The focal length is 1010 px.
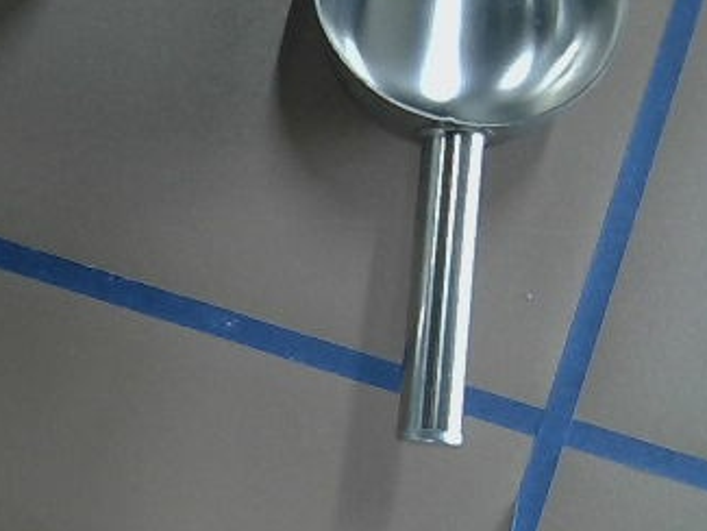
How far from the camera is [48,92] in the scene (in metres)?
0.338

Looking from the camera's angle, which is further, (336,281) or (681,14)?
(681,14)

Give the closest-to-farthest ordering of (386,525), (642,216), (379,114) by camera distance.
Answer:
(379,114) → (386,525) → (642,216)

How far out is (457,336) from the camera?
11.74 inches

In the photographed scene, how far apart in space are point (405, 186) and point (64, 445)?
0.147 meters

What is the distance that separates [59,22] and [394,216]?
5.18 inches

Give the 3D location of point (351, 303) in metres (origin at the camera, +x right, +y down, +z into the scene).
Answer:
(-0.001, 0.013, 0.348)

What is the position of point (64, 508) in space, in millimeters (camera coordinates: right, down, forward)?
(-97, 82, 326)

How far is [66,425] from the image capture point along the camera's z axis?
0.329m

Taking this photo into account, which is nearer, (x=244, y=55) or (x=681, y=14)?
(x=244, y=55)

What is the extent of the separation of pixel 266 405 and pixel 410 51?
0.126 meters

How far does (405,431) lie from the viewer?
0.957ft

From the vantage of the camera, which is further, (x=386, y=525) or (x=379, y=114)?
(x=386, y=525)

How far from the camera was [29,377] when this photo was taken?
0.328 metres

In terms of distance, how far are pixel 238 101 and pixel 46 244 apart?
82 millimetres

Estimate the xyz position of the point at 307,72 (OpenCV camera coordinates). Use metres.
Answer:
(-0.016, -0.066, 0.353)

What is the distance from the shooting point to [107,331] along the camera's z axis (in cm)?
33.4

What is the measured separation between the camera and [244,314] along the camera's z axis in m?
0.342

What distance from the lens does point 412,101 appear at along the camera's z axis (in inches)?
13.10

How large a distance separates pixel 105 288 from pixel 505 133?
0.139 metres

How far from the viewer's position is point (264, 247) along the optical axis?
0.345 meters

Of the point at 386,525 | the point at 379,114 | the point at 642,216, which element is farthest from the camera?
the point at 642,216

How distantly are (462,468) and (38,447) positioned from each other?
14.5 centimetres
